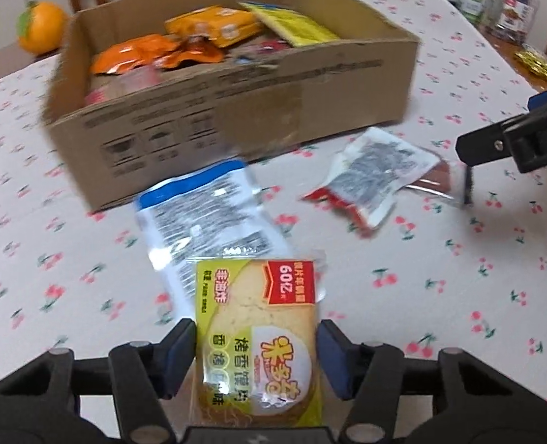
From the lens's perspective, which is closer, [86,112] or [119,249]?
[86,112]

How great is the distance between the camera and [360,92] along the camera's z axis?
9.32 inches

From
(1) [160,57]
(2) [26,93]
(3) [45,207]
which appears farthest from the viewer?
(2) [26,93]

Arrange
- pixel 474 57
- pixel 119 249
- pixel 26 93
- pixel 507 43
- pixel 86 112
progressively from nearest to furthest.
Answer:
pixel 86 112, pixel 119 249, pixel 26 93, pixel 474 57, pixel 507 43

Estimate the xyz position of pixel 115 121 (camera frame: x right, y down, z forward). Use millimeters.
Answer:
(-85, -55, 180)

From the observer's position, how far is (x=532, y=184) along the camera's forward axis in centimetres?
24.3

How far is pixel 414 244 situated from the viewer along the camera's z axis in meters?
0.210

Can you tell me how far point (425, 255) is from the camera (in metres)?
0.205

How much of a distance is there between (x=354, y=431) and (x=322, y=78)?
0.669 feet

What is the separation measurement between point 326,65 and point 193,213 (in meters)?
0.122

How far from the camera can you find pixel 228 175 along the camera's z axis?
0.228 metres

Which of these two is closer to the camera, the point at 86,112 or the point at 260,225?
the point at 86,112

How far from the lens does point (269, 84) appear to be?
205 mm

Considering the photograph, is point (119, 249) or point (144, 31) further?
point (144, 31)

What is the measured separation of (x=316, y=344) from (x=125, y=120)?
5.88 inches

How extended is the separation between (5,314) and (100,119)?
134mm

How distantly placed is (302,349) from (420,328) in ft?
0.253

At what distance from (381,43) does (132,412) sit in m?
0.235

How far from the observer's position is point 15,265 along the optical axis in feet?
0.653

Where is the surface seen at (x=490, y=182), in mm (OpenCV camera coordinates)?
(165, -32, 243)

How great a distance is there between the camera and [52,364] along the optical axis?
0.077 metres

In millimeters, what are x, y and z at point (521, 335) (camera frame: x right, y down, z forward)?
(146, 64, 170)

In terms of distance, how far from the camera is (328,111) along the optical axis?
0.790 feet
